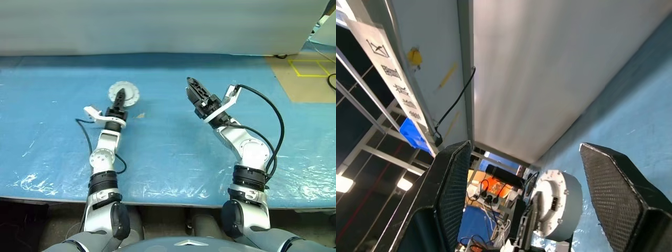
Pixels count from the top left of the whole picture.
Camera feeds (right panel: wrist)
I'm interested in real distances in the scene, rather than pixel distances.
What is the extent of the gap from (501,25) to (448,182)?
1.860 ft

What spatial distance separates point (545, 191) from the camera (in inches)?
10.58

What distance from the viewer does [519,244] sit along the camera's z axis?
255 millimetres

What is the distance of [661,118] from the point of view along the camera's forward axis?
294mm

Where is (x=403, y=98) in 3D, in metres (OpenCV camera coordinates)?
(-0.184, -0.053, 0.386)

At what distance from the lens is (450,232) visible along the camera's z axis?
7.1cm

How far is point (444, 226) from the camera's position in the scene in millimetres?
66

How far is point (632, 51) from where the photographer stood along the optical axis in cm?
49.1

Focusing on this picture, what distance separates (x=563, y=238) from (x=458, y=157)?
9.26 inches

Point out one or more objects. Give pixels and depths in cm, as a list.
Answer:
- housing (558, 202): 25.6 cm

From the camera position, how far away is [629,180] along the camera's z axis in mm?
67

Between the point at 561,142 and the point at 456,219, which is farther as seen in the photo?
the point at 561,142

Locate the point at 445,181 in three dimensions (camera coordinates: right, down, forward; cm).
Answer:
(-1.9, 1.8, 6.9)

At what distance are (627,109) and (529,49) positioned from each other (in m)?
0.31

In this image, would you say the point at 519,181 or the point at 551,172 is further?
the point at 519,181

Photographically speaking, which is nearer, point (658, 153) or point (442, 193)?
point (442, 193)

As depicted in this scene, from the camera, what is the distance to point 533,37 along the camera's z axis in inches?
21.88

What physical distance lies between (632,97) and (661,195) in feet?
1.36
